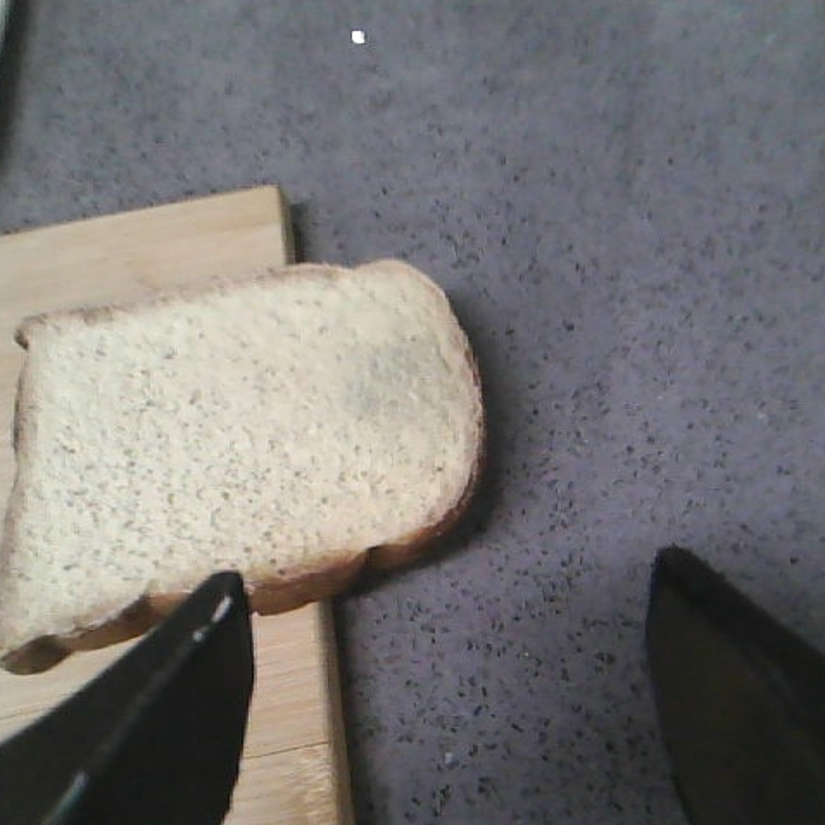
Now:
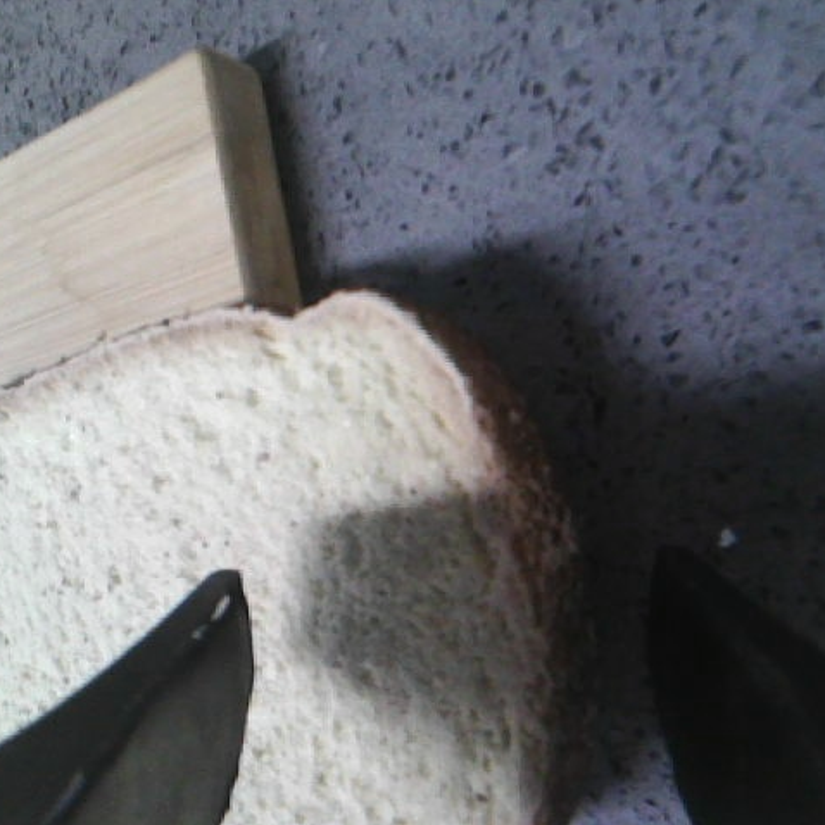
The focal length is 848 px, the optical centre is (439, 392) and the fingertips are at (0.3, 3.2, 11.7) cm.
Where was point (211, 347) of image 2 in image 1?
[298, 281]
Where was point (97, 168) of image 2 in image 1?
[183, 227]
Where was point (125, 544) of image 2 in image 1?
[209, 378]
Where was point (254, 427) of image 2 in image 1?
[319, 315]
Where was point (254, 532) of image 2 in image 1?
[311, 363]
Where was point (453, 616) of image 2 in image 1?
[430, 389]
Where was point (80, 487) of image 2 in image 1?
[175, 352]
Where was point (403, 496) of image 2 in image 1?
[405, 341]
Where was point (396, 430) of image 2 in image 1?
[404, 315]
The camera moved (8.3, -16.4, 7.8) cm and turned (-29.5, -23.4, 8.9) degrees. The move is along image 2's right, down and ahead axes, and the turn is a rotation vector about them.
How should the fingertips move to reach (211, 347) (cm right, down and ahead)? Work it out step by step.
In image 1: (298, 281)
Lens distortion: small
Corrected for the turn = (298, 281) rotated by (29.5, 23.4, -8.9) degrees = (604, -255)
Shift in y = -255 − 347 = -602 px
Pixels from centre = -255 − 392 = -647 px
Depth = (focal length × move down − pixels from centre × move ahead) ÷ shift = (848 × (-16.4) − (-647) × 7.8) ÷ (-602) = (-13907.2 − (-5046.6)) ÷ (-602) = -8860.6 ÷ (-602) = 14.7 cm
Right of the camera = (x − centre x) × depth ÷ focal length = (211 − 439) × 14.7 ÷ 848 = -4.0 cm
Down from the camera = (y − centre y) × depth ÷ focal length = (347 − 392) × 14.7 ÷ 848 = -0.8 cm
Offset = (right, down, depth) − fingertips = (-4.0, -0.8, 14.7) − (0.3, 3.2, 11.7) = (-4.3, -4.0, 3.0) cm
Between the fingers? no
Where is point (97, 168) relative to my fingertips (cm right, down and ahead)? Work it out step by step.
In image 1: (183, 227)
Lens distortion: small
Corrected for the turn = (183, 227) rotated by (29.5, 23.4, -8.9) degrees = (457, -283)
Shift in y = -283 − 168 = -451 px
Pixels from centre = -283 − 392 = -675 px
Depth = (focal length × move down − pixels from centre × move ahead) ÷ shift = (848 × (-16.4) − (-675) × 7.8) ÷ (-451) = (-13907.2 − (-5265)) ÷ (-451) = -8642.2 ÷ (-451) = 19.2 cm
Right of the camera = (x − centre x) × depth ÷ focal length = (97 − 439) × 19.2 ÷ 848 = -7.7 cm
Down from the camera = (y − centre y) × depth ÷ focal length = (168 − 392) × 19.2 ÷ 848 = -5.1 cm
Offset = (right, down, depth) − fingertips = (-7.7, -5.1, 19.2) − (0.3, 3.2, 11.7) = (-8.0, -8.3, 7.5) cm
Between the fingers? no
